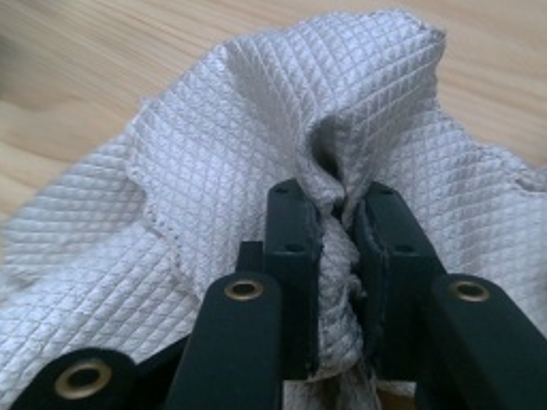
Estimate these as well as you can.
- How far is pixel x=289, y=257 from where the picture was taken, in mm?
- Close to 76mm.
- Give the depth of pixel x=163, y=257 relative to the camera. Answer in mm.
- I'd say 107mm.
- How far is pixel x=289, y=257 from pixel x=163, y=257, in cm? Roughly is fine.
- About 4cm.
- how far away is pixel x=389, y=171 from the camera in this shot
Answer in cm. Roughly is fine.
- 11cm.
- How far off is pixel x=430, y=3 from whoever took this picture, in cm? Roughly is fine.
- 18cm or so.
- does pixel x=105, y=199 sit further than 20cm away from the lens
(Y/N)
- N.
